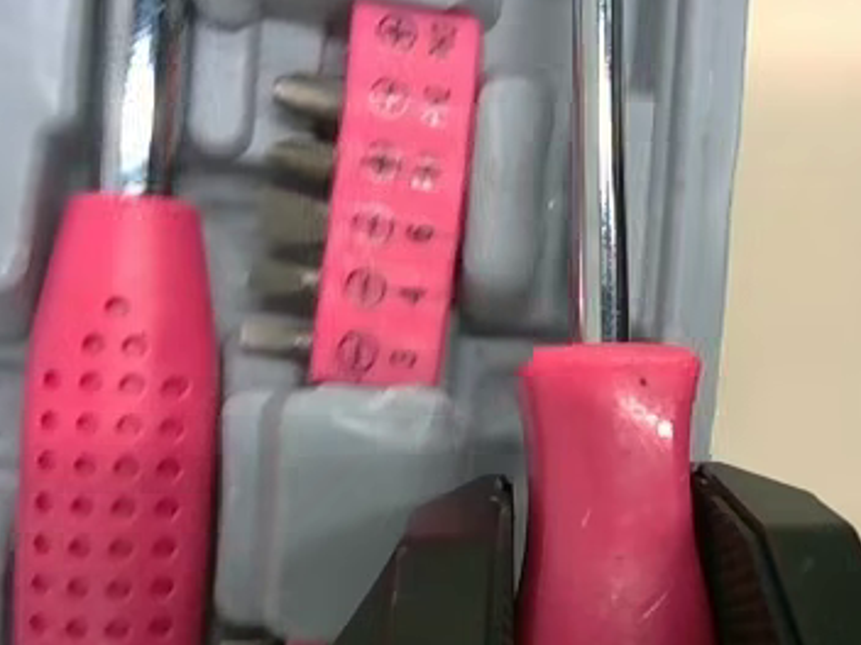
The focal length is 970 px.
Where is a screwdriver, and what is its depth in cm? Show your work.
Pixel: (123, 348)
Opposite edges: (26, 412), (216, 420)
Apparent span = √((216 − 26)² + (420 − 412)²) = 190 px
Actual span ≈ 2.1 cm
Distance = focal length × actual span ÷ apparent span = 970 × 2.1 ÷ 190 = 10.7 cm
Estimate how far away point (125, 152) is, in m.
0.114
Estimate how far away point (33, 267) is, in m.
0.114
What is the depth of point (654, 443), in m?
0.087
